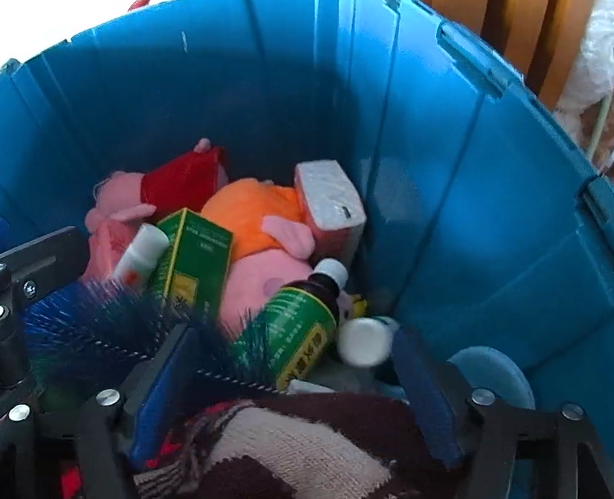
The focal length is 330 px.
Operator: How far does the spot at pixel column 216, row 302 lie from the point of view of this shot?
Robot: 0.249 metres
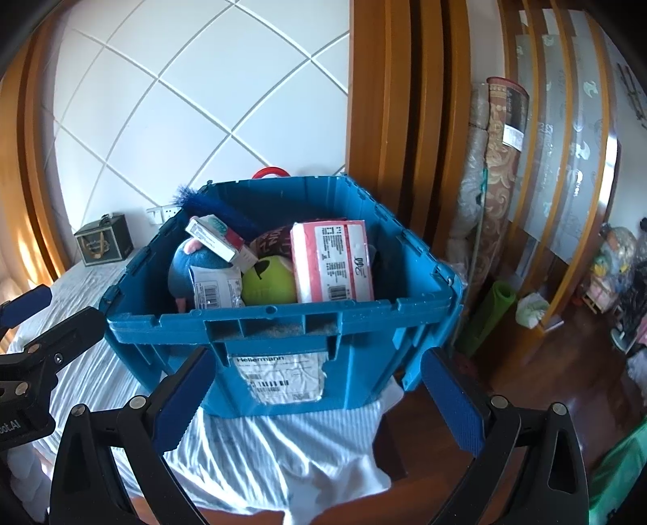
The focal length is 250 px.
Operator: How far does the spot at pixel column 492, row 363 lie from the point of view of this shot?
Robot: 1.156 metres
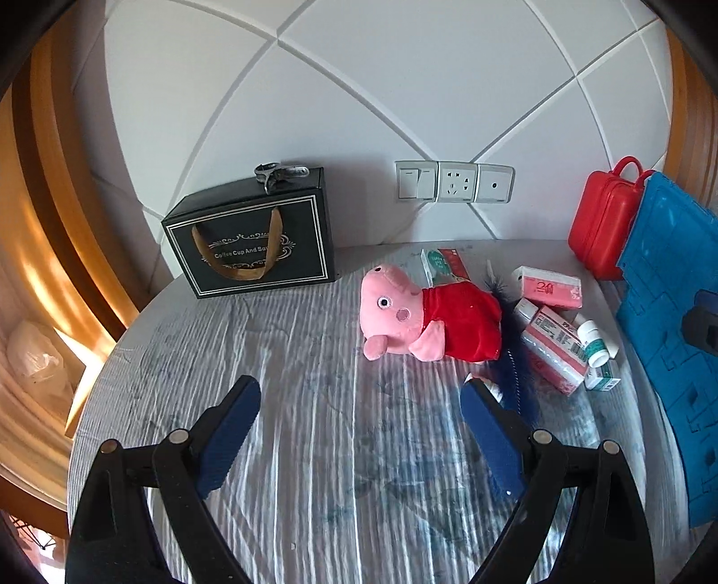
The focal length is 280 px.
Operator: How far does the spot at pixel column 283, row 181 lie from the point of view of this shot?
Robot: 0.379 metres
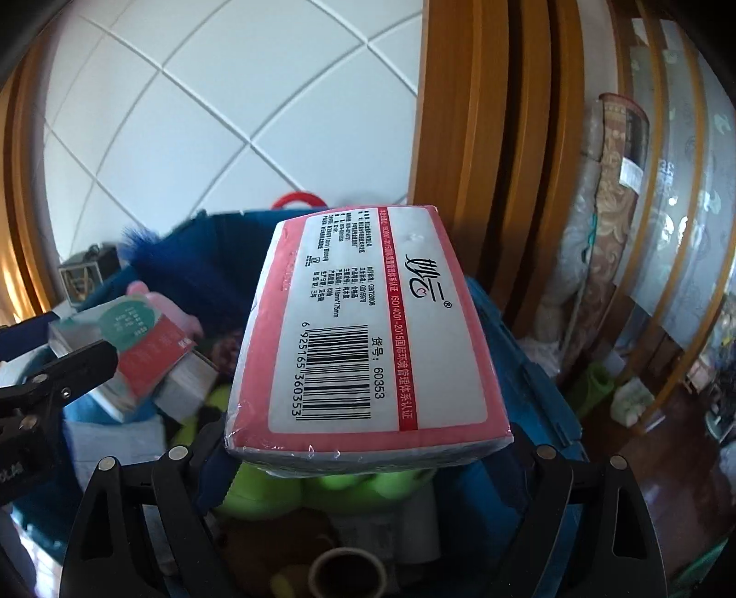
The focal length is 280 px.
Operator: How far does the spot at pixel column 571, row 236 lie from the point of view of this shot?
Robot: 0.613 metres
